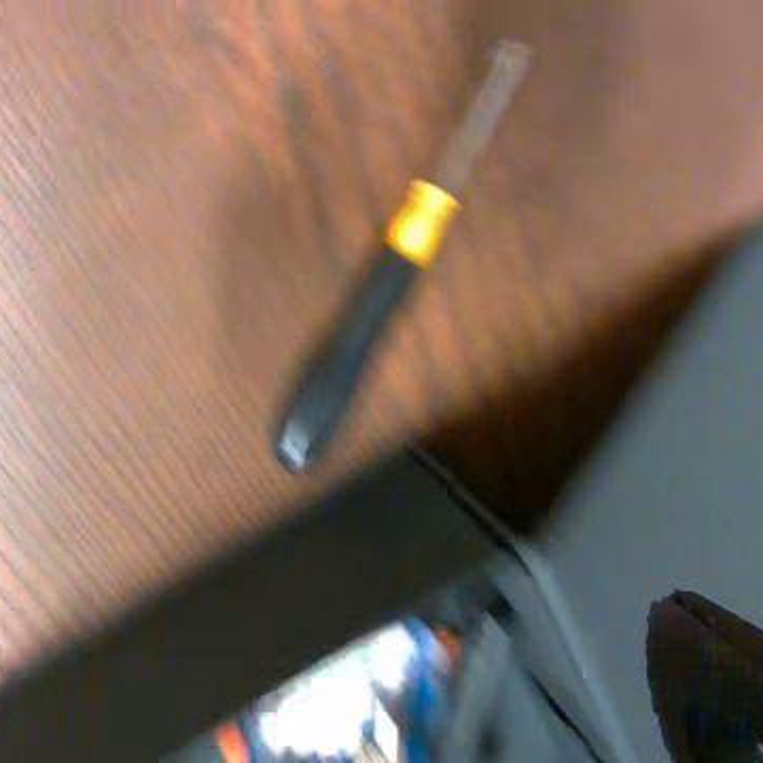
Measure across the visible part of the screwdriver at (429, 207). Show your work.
True size ≈ 15.2 cm
Edge pixels: (284, 463), (522, 45)
Size in the image = sqrt((522 - 284)^2 + (463 - 45)^2) = 481 px
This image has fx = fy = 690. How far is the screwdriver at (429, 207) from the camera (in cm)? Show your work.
Depth = focal length * true size / size in the image = 690 * 15.2 / 481 = 21.8 cm
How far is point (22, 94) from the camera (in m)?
0.182
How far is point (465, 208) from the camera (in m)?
0.226
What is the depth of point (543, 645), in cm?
21.7
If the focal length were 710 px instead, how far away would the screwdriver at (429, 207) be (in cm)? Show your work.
Depth = focal length * true size / size in the image = 710 * 15.2 / 481 = 22.4 cm
